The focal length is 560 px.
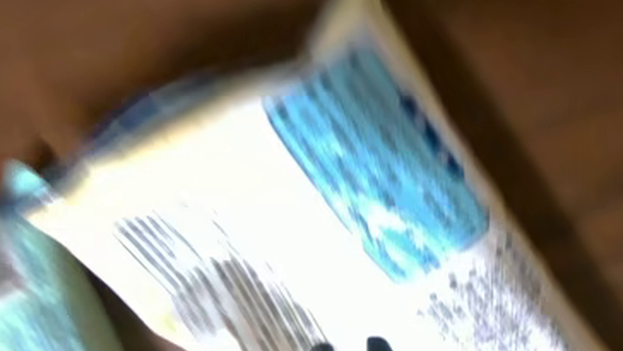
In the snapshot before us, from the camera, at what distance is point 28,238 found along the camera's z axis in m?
0.192

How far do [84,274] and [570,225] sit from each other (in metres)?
0.171

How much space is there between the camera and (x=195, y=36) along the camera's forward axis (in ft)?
0.619

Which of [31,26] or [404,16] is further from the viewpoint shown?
[31,26]

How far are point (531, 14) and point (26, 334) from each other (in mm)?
195

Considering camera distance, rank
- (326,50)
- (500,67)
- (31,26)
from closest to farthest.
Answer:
(326,50) → (500,67) → (31,26)

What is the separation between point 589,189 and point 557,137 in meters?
0.020

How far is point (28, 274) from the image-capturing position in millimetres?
190

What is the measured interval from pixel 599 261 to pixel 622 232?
12mm

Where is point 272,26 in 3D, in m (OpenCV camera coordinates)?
(-0.012, -0.049, 0.184)

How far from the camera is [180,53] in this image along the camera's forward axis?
0.191 meters

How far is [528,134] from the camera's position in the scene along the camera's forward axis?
0.176m

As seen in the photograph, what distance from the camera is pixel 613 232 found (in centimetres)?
17.7

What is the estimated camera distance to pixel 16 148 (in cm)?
20.9

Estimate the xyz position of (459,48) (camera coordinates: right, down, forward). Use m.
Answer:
(0.047, -0.040, 0.175)

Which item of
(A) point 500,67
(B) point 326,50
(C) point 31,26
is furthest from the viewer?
(C) point 31,26

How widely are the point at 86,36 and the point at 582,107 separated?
167mm

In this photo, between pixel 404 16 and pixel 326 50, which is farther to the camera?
pixel 404 16

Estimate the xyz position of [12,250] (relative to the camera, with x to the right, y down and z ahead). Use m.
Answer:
(-0.101, 0.026, 0.192)

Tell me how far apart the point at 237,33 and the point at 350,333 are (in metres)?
0.103

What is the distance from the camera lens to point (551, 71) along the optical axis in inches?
6.72

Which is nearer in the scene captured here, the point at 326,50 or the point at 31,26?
the point at 326,50

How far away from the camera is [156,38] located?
0.191 m
